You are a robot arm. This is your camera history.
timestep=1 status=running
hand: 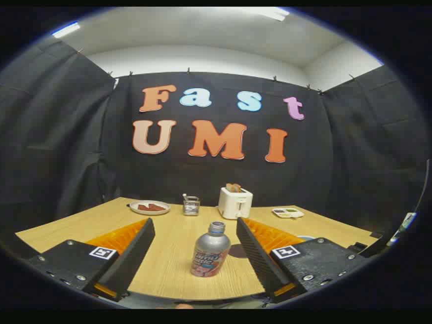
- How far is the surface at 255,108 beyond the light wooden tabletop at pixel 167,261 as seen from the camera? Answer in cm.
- 73.9 cm.
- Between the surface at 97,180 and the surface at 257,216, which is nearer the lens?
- The surface at 257,216.
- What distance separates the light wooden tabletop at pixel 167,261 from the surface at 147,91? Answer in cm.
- 121.8 cm.
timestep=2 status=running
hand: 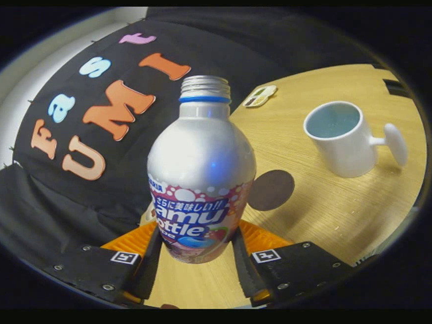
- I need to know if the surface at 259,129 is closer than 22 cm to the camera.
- No.
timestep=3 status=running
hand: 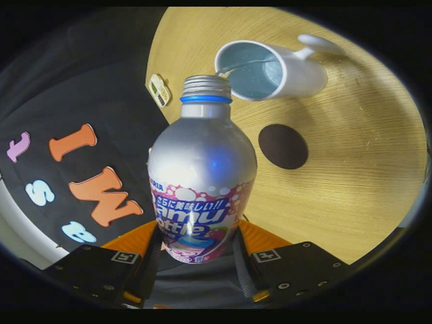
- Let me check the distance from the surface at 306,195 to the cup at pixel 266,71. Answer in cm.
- 25.0 cm.
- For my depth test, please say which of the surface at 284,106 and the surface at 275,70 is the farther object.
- The surface at 284,106.
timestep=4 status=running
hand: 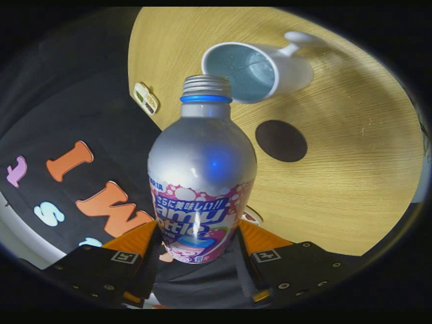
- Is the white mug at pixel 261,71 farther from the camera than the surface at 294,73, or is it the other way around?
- The white mug at pixel 261,71.
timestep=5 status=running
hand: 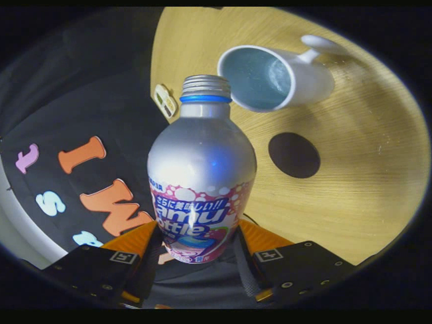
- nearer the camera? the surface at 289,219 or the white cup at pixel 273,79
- The white cup at pixel 273,79.
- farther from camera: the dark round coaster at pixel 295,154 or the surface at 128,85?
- The surface at 128,85.
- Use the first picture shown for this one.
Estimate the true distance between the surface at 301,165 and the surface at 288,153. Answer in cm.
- 13.6 cm.
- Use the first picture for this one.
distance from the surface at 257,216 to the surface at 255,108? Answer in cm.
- 78.8 cm.
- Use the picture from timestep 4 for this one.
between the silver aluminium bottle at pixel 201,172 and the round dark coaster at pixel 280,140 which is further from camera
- The round dark coaster.
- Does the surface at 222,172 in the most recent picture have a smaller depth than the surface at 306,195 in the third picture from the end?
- Yes.
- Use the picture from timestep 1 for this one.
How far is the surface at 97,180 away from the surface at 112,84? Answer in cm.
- 91.7 cm.
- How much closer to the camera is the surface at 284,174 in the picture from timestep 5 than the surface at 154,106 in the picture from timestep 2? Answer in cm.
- 44.1 cm.
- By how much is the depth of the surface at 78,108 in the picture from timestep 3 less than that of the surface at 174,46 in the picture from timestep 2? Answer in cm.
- 9.0 cm.
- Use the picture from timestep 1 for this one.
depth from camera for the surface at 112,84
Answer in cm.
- 100.0 cm.
